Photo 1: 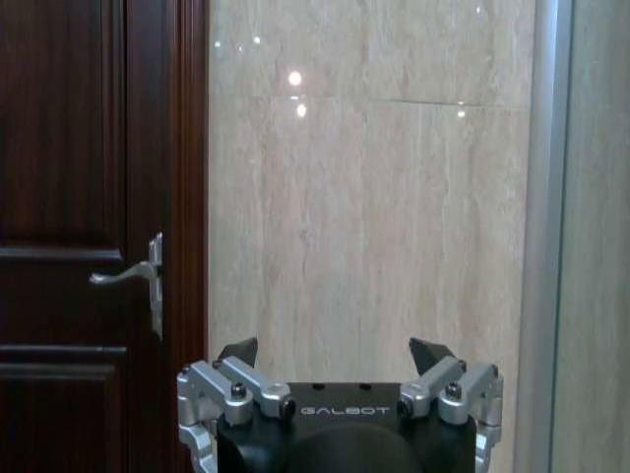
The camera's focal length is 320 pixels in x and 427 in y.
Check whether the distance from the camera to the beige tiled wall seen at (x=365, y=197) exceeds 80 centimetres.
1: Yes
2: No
2
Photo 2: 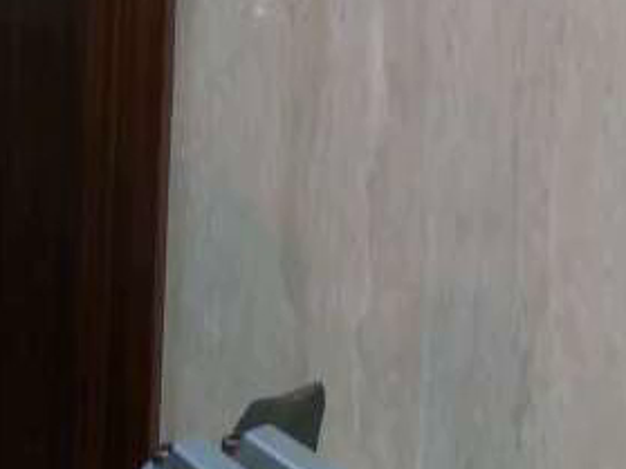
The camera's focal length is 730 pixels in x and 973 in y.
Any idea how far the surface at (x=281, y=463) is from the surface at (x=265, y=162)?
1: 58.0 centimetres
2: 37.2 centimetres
2
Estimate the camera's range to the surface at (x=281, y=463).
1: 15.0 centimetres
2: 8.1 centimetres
1
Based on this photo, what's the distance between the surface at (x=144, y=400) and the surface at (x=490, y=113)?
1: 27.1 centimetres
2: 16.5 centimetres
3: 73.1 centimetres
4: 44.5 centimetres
1
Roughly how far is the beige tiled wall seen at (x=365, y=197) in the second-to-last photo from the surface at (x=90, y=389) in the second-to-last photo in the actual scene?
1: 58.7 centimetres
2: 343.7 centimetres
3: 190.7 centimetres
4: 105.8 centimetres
1
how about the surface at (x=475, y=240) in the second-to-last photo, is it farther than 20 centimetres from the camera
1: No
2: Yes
2
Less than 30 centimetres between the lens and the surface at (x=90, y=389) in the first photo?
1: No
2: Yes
1
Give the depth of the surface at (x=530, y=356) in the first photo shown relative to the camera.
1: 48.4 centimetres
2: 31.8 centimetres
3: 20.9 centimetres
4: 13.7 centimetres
1
